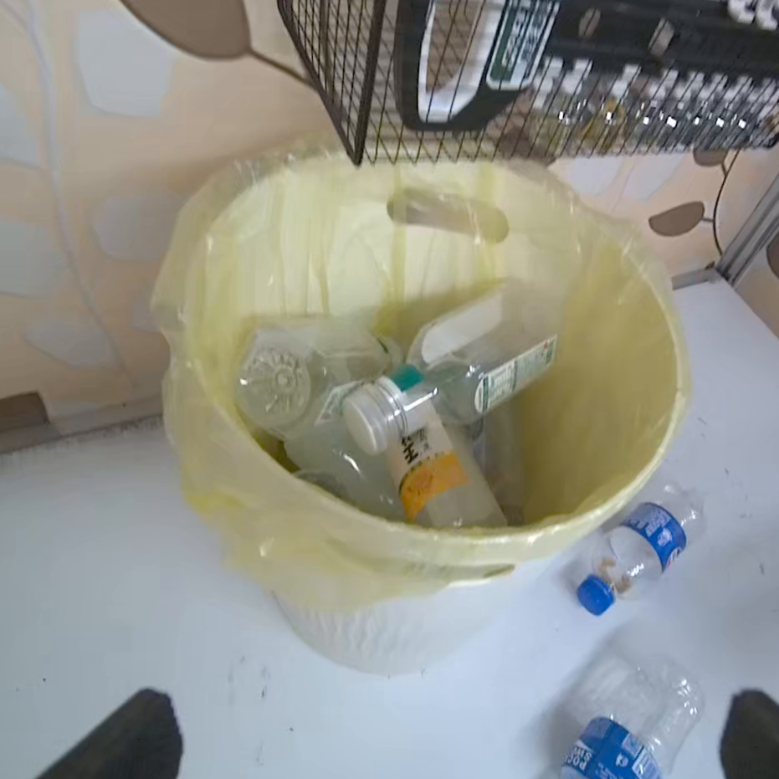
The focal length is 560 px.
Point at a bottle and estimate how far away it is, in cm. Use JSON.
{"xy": [635, 549], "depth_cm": 52.0}
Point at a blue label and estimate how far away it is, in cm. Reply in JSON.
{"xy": [607, 755], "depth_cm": 41.0}
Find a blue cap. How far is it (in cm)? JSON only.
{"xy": [597, 595], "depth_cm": 50.5}
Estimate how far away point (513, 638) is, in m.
0.504
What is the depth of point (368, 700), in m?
0.453
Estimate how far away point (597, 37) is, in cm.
31.5
